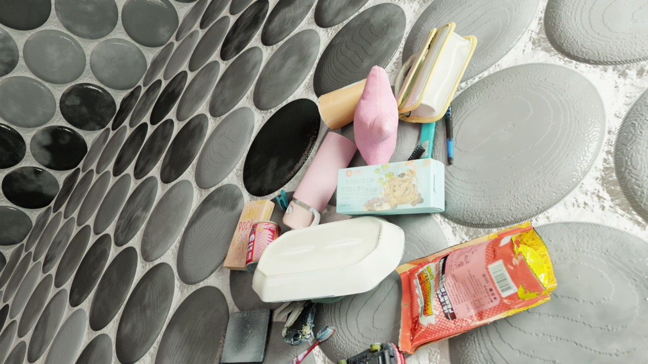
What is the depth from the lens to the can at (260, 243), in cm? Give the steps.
Opposite edges: (277, 224), (245, 269)
Real size across the view ≈ 11.0 cm
Size in pixels = √((277 − 245)² + (269 − 224)²) = 55 px
Focal length ≈ 460 px
Distance from the camera = focal length × real size / size in pixels = 460 × 11.0 / 55 = 92.0 cm
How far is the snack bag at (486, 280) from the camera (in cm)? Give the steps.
Opposite edges: (400, 314), (551, 257)
Real size across the view ≈ 20.3 cm
Size in pixels = √((551 − 400)² + (314 − 257)²) = 161 px
Distance from the camera = focal length × real size / size in pixels = 460 × 20.3 / 161 = 58.0 cm
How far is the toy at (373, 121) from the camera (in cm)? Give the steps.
Opposite edges: (380, 66), (371, 165)
Real size across the view ≈ 17.0 cm
Size in pixels = √((380 − 371)² + (165 − 66)²) = 99 px
Distance from the camera = focal length × real size / size in pixels = 460 × 17.0 / 99 = 79.0 cm
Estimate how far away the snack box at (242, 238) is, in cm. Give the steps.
Opposite edges: (262, 199), (233, 269)
Real size across the view ≈ 16.5 cm
Size in pixels = √((262 − 233)² + (269 − 199)²) = 76 px
Distance from the camera = focal length × real size / size in pixels = 460 × 16.5 / 76 = 99.9 cm
